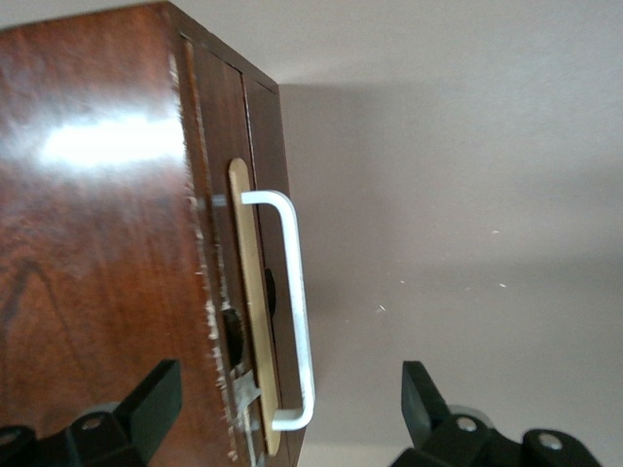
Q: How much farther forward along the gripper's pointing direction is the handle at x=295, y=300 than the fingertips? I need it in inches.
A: approx. 3.0 inches
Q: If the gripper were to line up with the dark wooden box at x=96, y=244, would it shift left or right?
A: left
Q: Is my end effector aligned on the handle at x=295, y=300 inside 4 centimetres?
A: yes
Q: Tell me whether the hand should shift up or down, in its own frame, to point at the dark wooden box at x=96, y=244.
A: up
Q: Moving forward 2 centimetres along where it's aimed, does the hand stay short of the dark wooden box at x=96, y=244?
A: yes
